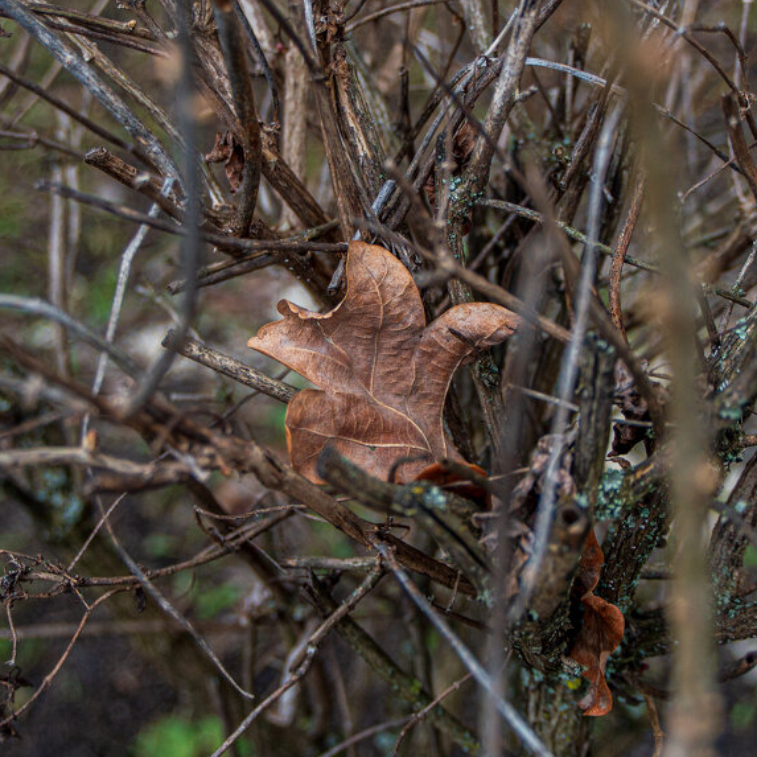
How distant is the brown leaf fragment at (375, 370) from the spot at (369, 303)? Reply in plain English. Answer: Going straight from the spot at (369, 303) to the brown leaf fragment at (375, 370) covers 2.1 cm.
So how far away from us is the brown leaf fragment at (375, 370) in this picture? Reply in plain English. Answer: The distance from the camera to the brown leaf fragment at (375, 370) comes out to 33.1 cm.
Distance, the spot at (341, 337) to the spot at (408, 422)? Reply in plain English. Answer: Measured in 3D, the distance from the spot at (341, 337) to the spot at (408, 422) is 3.3 cm.
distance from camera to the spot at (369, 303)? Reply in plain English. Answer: In this image, the depth of the spot at (369, 303) is roughly 32.5 cm.
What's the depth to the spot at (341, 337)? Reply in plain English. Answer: The estimated depth of the spot at (341, 337) from the camera is 33.1 cm.
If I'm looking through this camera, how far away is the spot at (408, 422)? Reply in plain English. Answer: Measured from the camera, the spot at (408, 422) is 33.1 cm away.
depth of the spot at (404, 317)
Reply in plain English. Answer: Seen from the camera, the spot at (404, 317) lies at a depth of 32.6 cm.
